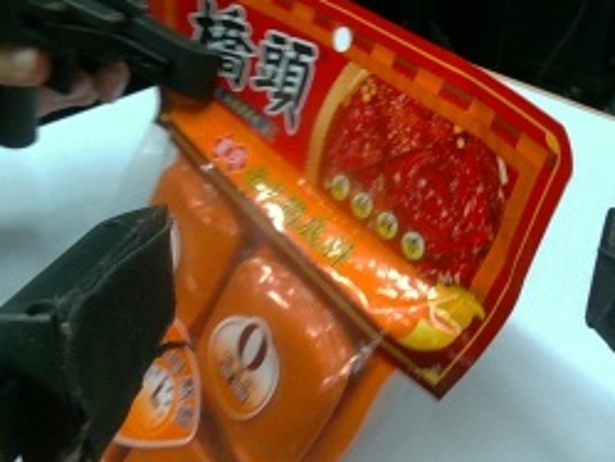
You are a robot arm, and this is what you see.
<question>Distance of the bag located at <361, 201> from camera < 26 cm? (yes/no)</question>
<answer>Yes</answer>
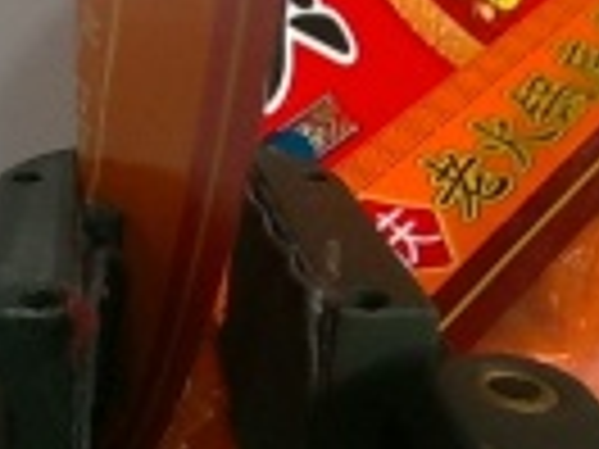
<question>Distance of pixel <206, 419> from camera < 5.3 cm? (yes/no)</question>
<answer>No</answer>
